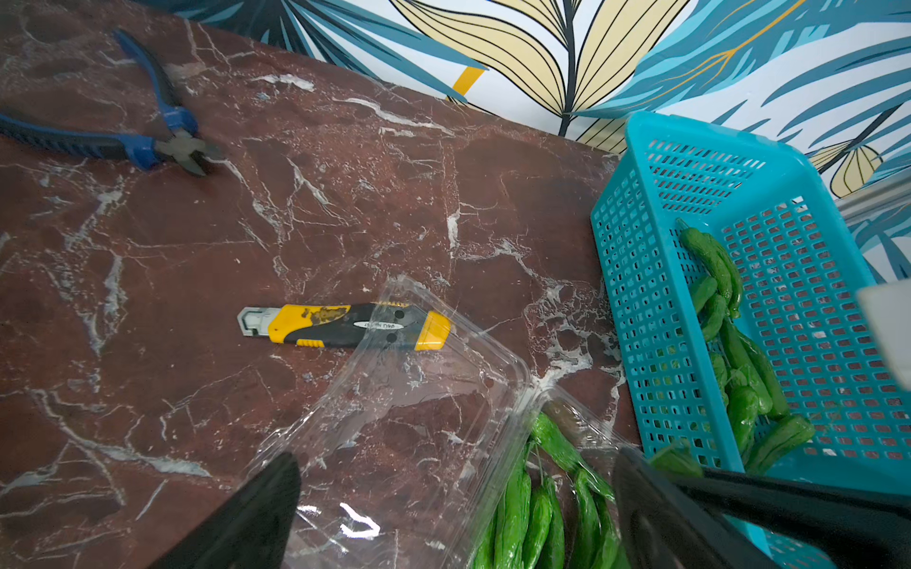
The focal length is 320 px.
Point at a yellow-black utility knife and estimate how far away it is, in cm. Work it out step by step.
Location: (314, 326)
Edges: (238, 322), (450, 328)
Size in pixels = sqrt((450 - 238)**2 + (328 - 322)**2) = 212 px
True size ~ 16.0 cm
Distance = focal length * true size / size in pixels = 320 * 16.0 / 212 = 24.2 cm
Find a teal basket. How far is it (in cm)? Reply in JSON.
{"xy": [713, 176], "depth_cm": 36.9}
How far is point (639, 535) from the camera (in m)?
0.082
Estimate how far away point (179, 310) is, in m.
0.233
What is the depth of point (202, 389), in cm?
22.1
